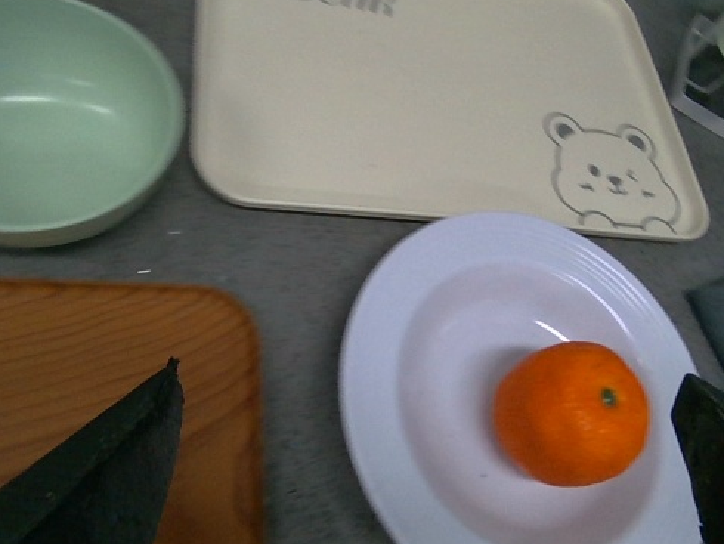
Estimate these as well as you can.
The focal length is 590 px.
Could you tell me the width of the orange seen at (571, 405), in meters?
0.072 meters

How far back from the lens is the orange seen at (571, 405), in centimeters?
26.5 centimeters

